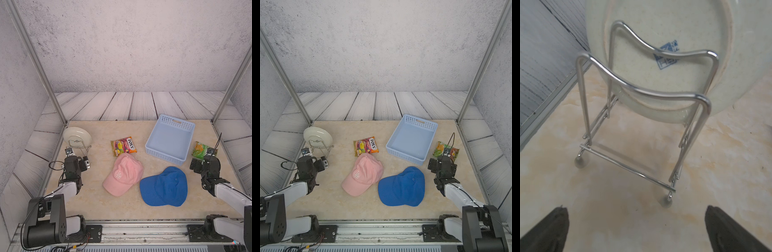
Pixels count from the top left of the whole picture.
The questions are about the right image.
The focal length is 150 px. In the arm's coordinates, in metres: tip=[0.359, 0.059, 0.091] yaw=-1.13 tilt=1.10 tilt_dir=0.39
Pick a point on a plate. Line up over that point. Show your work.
Plate: at (656, 31)
Spot straight below the gripper: (625, 223)
Error right in the image ≈ 0.012 m
Error up in the image ≈ 0.106 m
Image right, in the arm's axes = (cos(yaw), sin(yaw)) = (cos(-1.13), sin(-1.13)) = (0.427, -0.904)
Image up, in the arm's axes = (-sin(yaw), cos(yaw)) = (0.904, 0.427)
Move = error right × image right + error up × image up = 0.012 × (0.427, -0.904) + 0.106 × (0.904, 0.427) = (0.101, 0.034) m
Target = tip + move = (0.359, 0.059) + (0.101, 0.034) = (0.460, 0.093) m
Distance to move = √(0.101² + 0.034²) = 0.107 m
Already lined up (within 0.02 m)? 0.107 ≥ 0.02, so no
